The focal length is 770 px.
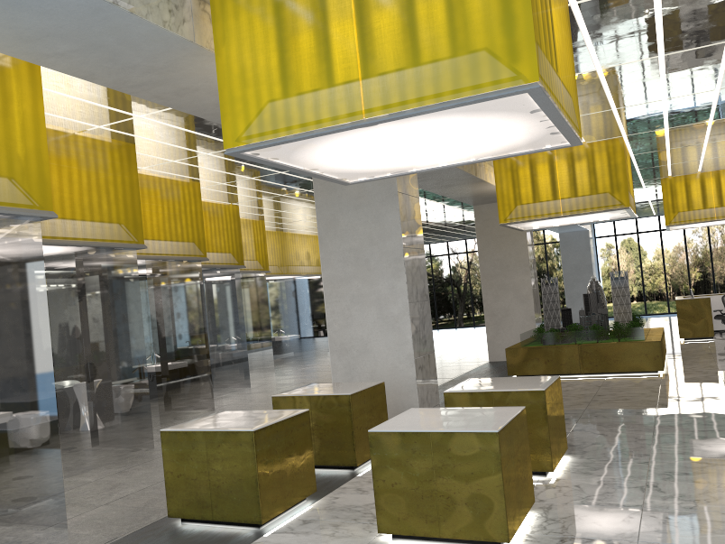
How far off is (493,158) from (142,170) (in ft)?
31.3

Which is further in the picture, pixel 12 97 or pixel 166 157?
pixel 166 157

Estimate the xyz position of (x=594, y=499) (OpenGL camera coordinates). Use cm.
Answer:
(256, -259, -935)

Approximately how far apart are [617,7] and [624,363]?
12.1 meters

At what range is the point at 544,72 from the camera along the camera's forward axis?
7248 mm

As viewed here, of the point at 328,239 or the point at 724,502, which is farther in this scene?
the point at 328,239

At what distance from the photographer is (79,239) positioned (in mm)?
12651

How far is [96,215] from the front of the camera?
13.2 metres

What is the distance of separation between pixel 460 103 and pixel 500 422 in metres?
3.16

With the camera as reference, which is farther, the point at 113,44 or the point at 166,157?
the point at 166,157

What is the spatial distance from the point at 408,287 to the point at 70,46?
26.5ft

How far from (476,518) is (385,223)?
7.48 metres

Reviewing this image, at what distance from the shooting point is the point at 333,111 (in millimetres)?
7507

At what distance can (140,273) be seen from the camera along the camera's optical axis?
23.5m

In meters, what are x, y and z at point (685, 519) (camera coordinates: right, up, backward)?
(3.18, -2.50, -8.48)

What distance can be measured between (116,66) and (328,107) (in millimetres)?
2664

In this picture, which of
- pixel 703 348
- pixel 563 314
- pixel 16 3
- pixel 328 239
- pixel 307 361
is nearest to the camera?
pixel 16 3

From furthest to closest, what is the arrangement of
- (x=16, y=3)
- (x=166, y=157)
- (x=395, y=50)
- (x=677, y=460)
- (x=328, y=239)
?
(x=166, y=157) > (x=328, y=239) > (x=677, y=460) > (x=395, y=50) > (x=16, y=3)

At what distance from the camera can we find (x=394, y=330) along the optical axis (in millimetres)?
14286

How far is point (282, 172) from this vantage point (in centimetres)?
1983

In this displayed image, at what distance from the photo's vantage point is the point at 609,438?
1286cm

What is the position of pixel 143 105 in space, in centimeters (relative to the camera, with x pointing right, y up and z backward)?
(-345, 267, -1193)

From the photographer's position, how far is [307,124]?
760cm
